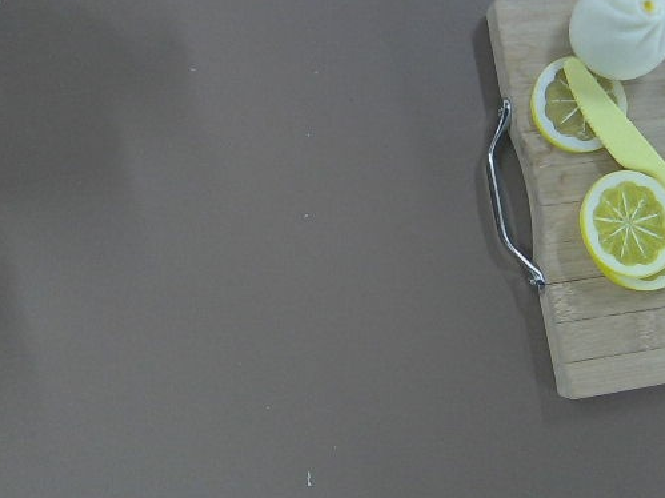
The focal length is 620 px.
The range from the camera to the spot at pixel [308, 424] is 13.5in.
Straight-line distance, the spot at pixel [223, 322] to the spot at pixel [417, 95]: 7.0in.
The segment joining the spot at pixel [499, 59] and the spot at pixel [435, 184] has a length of 3.4in.
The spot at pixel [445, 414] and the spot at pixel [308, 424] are 3.0in apart.
